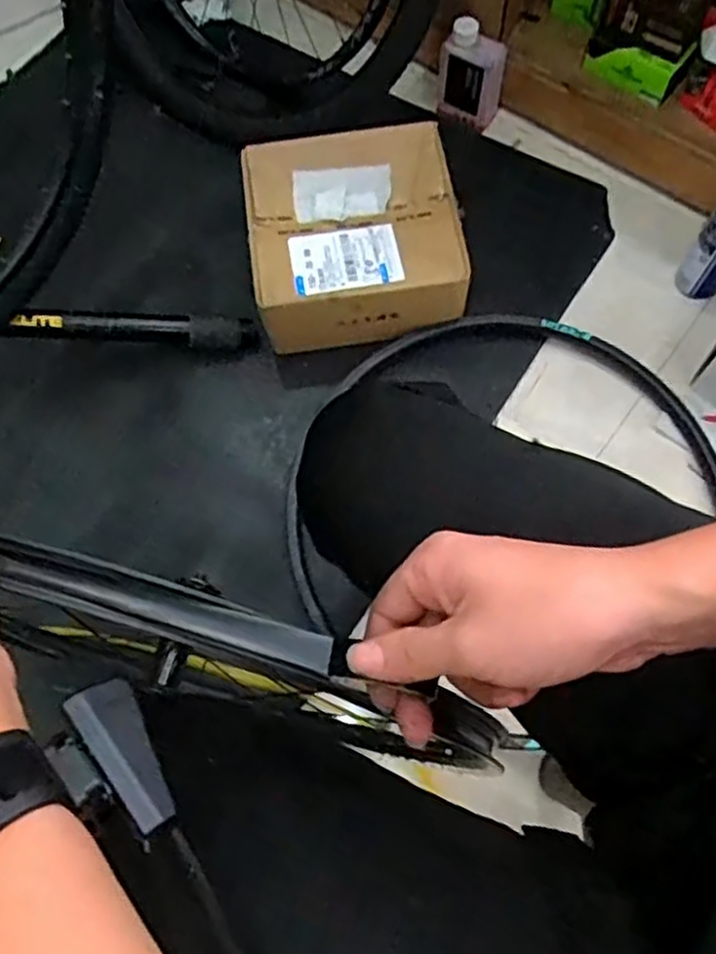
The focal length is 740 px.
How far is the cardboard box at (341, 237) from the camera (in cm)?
99.9
